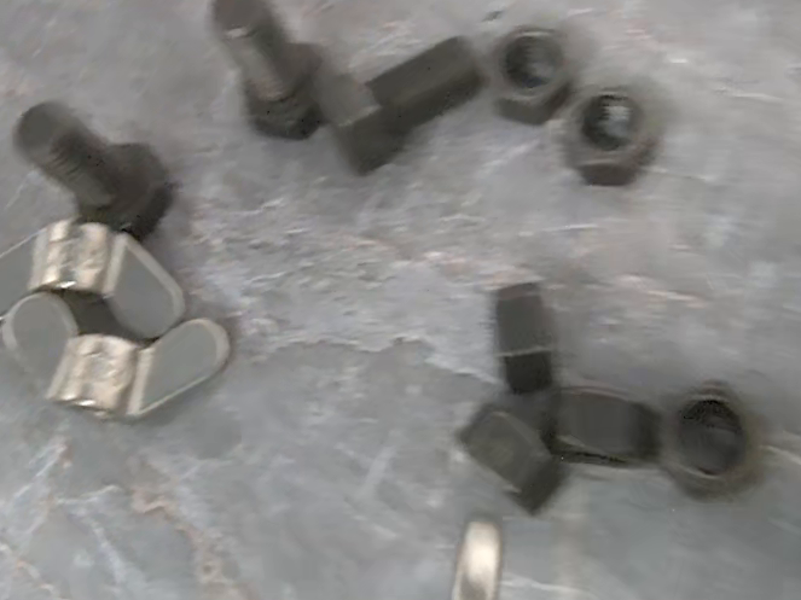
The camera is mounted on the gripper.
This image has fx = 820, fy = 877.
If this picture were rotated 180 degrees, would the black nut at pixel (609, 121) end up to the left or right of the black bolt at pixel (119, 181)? left
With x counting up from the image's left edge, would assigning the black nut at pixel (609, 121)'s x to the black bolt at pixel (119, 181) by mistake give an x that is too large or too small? too large
